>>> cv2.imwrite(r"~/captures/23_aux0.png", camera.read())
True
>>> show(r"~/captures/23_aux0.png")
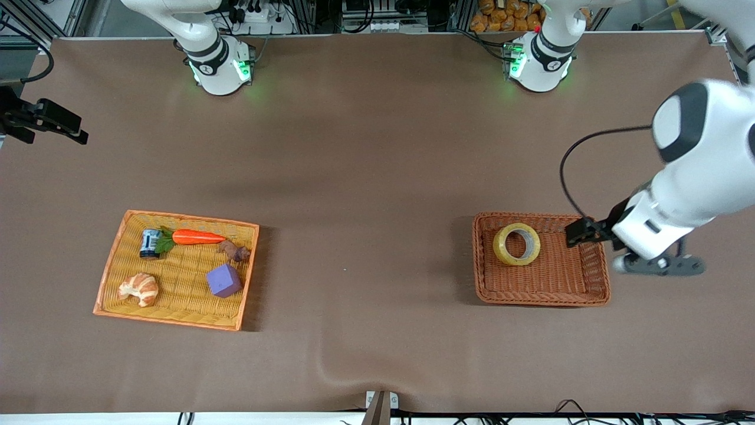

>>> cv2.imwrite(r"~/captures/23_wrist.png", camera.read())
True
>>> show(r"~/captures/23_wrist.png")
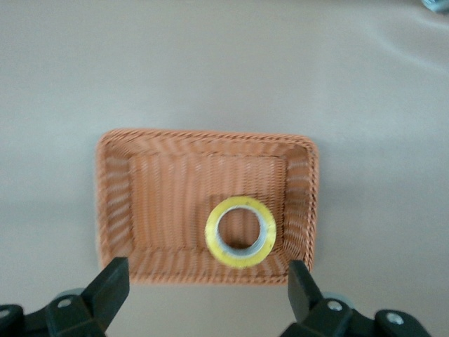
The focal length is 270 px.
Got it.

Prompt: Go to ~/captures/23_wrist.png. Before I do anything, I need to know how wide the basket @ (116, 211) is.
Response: Just about 24.3 cm.

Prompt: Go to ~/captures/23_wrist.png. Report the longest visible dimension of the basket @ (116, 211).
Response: It's about 34.3 cm long.

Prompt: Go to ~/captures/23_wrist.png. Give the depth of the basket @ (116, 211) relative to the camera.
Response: 44.4 cm.

